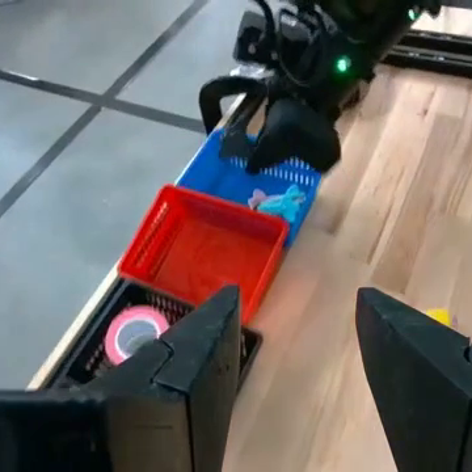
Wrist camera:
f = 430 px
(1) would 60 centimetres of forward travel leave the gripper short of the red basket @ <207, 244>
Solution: No
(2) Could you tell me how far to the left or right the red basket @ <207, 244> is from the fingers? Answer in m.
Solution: left by 0.074
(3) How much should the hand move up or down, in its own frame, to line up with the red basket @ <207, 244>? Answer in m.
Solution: down by 0.119
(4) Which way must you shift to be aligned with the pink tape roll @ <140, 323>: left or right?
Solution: left
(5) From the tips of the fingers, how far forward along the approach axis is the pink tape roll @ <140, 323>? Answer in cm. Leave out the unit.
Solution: 25.7
